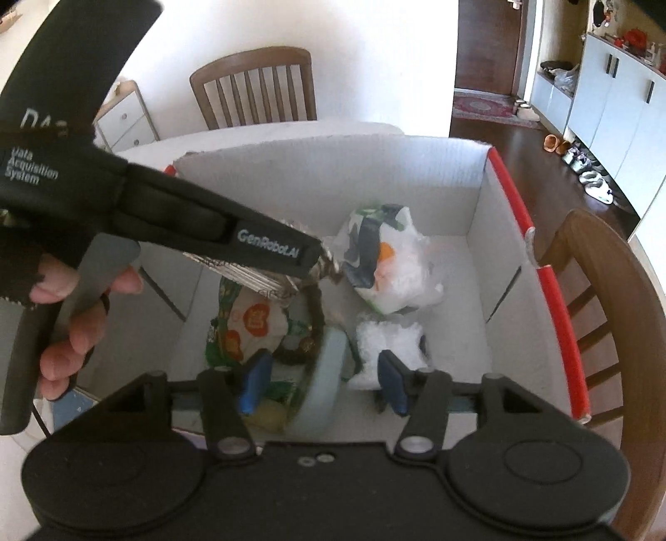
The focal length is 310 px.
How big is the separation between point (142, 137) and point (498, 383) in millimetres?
1463

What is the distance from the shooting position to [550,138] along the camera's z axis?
1633mm

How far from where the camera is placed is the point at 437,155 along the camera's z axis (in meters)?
0.22

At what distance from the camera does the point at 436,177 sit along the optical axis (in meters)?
0.24

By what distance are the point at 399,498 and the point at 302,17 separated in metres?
1.20

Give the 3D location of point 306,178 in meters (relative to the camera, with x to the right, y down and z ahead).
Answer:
(-0.017, -0.091, 0.256)

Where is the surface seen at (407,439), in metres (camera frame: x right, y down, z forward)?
(0.017, 0.033, 0.059)

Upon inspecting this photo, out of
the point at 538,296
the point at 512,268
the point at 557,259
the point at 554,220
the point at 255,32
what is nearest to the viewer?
the point at 538,296

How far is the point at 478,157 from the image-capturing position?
215 millimetres

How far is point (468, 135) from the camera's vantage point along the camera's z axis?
179.4 centimetres

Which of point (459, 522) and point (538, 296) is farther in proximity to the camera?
point (538, 296)

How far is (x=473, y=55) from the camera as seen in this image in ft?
6.21

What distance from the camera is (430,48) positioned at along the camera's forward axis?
82.0cm

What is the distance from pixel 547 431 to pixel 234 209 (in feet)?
0.40

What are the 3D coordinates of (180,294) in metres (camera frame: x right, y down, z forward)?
(-0.133, 0.010, 0.259)

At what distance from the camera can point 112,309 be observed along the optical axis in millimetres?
174

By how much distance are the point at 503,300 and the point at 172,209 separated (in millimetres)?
211

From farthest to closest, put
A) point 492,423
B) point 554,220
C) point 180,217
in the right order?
1. point 554,220
2. point 180,217
3. point 492,423

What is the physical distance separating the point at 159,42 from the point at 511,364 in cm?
141.1

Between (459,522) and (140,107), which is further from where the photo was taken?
(140,107)

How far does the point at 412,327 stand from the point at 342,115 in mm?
1147

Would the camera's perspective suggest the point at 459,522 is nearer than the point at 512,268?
Yes

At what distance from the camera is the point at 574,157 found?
1.46 metres
